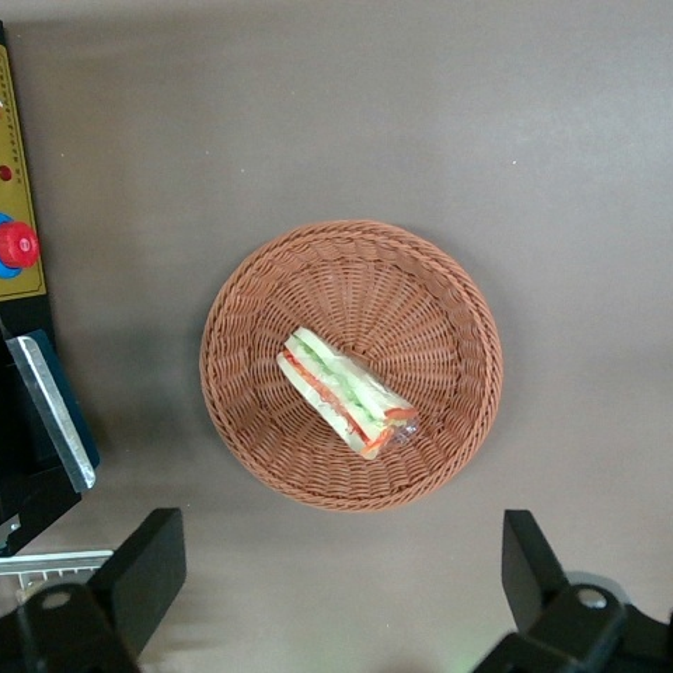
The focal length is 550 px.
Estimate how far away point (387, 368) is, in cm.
56.4
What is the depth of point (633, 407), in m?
0.58
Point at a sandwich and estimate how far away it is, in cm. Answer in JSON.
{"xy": [348, 391], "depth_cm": 49.0}
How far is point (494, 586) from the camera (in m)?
0.64
